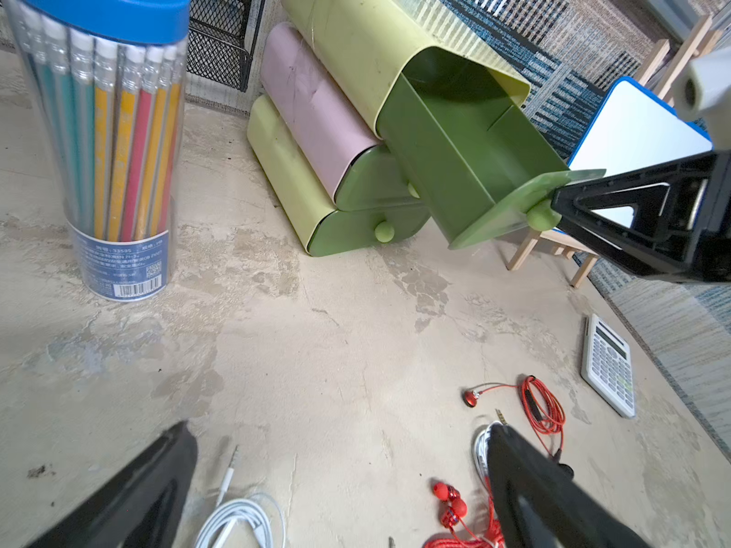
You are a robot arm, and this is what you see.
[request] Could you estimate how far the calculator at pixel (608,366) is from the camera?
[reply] Approx. 19.5 inches
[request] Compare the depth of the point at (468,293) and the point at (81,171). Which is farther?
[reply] The point at (468,293)
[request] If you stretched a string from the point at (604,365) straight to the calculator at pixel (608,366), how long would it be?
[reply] Approx. 0.4 inches
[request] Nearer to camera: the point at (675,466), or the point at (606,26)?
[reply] The point at (675,466)
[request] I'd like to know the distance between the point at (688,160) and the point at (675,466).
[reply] Approx. 18.2 inches
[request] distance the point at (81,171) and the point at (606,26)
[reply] Approx. 29.9 inches
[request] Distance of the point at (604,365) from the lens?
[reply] Approx. 19.3 inches
